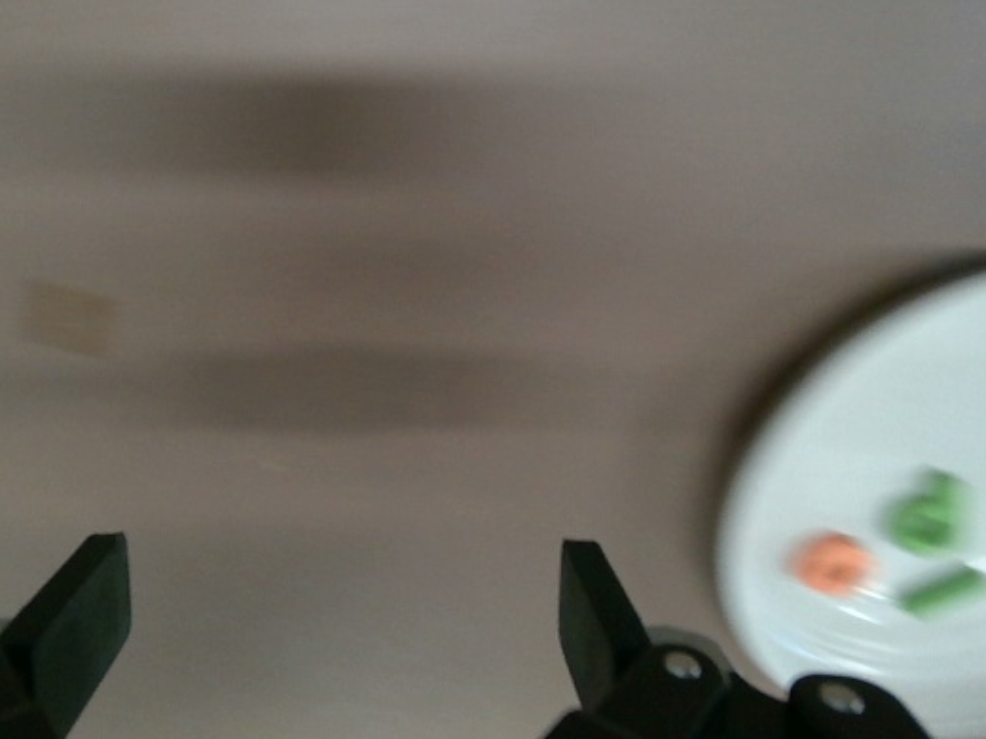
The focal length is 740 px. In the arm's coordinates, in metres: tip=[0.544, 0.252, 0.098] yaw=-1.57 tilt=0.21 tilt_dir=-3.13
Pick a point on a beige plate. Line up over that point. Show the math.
Beige plate: at (850, 455)
Where the gripper would land: (364, 365)
Offset right in the picture ≈ 0.178 m
Offset up in the picture ≈ -0.037 m
Picture right, in the arm's axes = (cos(yaw), sin(yaw)) = (cos(-1.57), sin(-1.57)) = (0.001, -1.000)
Picture up, in the arm's axes = (-sin(yaw), cos(yaw)) = (1.000, 0.001)
Move = offset right * picture right + offset up * picture up = 0.178 * (0.001, -1.000) + (-0.037) * (1.000, 0.001) = (-0.037, -0.178) m
Target = tip + move = (0.544, 0.252) + (-0.037, -0.178) = (0.507, 0.074) m
Distance to move = sqrt((-0.037)^2 + (-0.178)^2) = 0.182 m
Lined up before moving (within 0.02 m)? 0.182 >= 0.02, so no
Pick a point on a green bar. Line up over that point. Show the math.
Green bar: at (945, 592)
Where the gripper would land: (364, 365)
Offset right in the picture ≈ 0.226 m
Offset up in the picture ≈ -0.098 m
Picture right, in the arm's axes = (cos(yaw), sin(yaw)) = (cos(-1.57), sin(-1.57)) = (0.001, -1.000)
Picture up, in the arm's axes = (-sin(yaw), cos(yaw)) = (1.000, 0.001)
Move = offset right * picture right + offset up * picture up = 0.226 * (0.001, -1.000) + (-0.098) * (1.000, 0.001) = (-0.098, -0.226) m
Target = tip + move = (0.544, 0.252) + (-0.098, -0.226) = (0.446, 0.026) m
Distance to move = sqrt((-0.098)^2 + (-0.226)^2) = 0.246 m
Lined up before moving (within 0.02 m)? 0.246 >= 0.02, so no
